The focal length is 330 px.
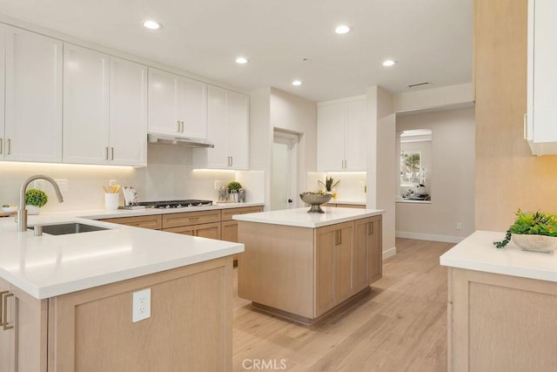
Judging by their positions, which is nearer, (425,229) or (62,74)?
(62,74)

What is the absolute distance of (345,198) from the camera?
19.6 feet

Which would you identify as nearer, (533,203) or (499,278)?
(499,278)

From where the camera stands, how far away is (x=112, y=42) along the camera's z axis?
3.42 metres

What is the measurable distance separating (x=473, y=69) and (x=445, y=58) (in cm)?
184

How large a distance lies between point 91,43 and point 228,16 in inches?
62.7

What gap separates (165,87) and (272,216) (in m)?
2.28

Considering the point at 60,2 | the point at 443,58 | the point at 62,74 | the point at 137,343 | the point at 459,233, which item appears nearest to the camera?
the point at 137,343

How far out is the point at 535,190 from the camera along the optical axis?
207 centimetres

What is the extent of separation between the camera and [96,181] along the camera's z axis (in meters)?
3.82

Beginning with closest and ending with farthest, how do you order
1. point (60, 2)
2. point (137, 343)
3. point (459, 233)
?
point (137, 343) < point (60, 2) < point (459, 233)

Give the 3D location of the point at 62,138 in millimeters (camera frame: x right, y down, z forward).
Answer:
(-2123, -470, 3232)

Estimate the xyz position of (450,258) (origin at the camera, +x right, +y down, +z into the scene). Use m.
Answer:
(0.74, 0.31, 1.41)

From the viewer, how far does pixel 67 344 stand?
1029mm

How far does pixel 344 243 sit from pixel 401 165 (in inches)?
208

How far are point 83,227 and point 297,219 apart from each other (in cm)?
165

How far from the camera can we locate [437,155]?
6695 millimetres

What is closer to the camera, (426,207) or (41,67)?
(41,67)

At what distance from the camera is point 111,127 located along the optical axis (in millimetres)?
3617

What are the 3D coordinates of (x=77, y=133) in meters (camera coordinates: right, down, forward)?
(-2.05, -0.53, 3.34)

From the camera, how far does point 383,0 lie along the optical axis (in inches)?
104

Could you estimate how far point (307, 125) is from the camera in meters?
5.79

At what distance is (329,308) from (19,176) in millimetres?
3218
